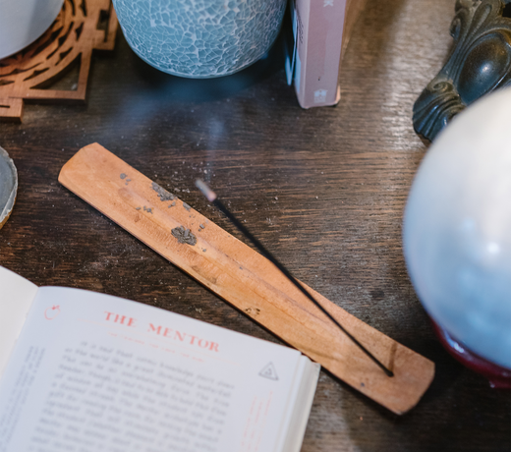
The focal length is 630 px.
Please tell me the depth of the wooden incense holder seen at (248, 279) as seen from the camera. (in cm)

37.0

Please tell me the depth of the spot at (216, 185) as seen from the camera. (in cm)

40.7

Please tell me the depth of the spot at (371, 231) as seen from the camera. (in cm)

39.1

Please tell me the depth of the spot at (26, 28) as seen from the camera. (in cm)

41.0

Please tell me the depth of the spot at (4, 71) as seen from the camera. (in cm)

43.6

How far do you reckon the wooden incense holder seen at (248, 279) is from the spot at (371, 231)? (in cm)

8.4

